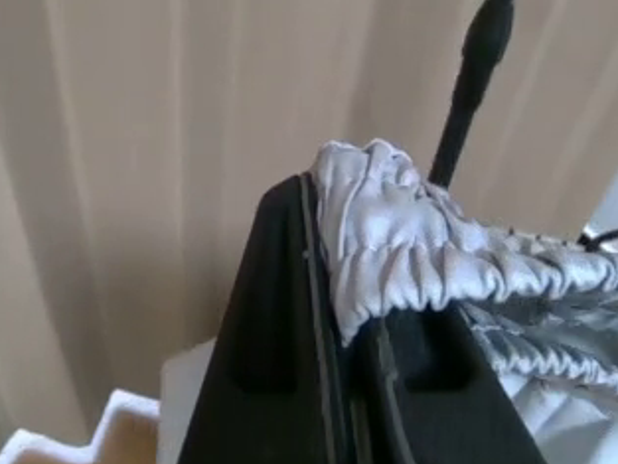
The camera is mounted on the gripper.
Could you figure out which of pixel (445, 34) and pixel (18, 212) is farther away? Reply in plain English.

Of pixel (445, 34) and pixel (18, 212), the one sitting further away is pixel (445, 34).

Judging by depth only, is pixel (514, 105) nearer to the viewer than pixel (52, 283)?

No

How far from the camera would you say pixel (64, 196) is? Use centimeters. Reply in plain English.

The camera sees pixel (64, 196) at a depth of 78.6 centimetres.

